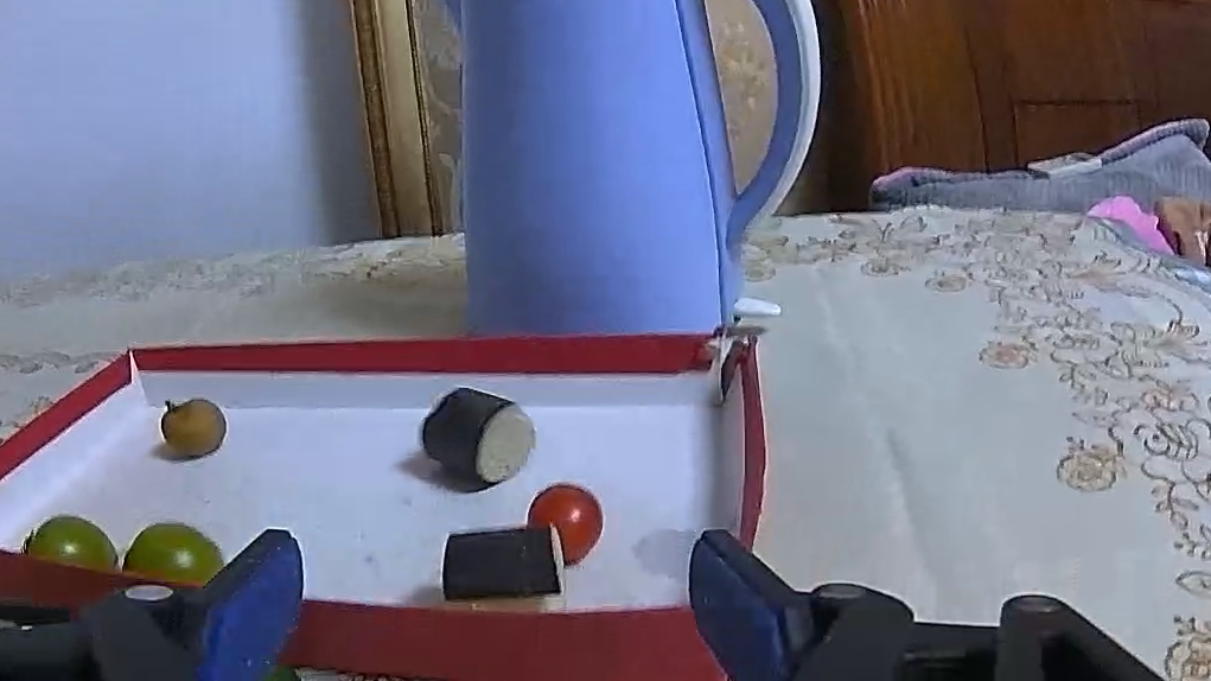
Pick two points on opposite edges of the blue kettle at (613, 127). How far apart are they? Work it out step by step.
Physical size ≈ 18.8 cm
Opposite edges: (460, 137), (816, 115)
Apparent size = sqrt((816 - 460)^2 + (137 - 115)^2) = 357 px
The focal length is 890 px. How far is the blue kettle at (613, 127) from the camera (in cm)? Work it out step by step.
Distance = focal length * physical size / apparent size = 890 * 18.8 / 357 = 46.9 cm
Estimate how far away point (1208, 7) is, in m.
1.15
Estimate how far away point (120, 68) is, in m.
1.10
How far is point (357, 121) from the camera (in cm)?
116.0
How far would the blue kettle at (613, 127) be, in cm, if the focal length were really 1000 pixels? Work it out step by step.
Distance = focal length * physical size / apparent size = 1000 * 18.8 / 357 = 52.7 cm
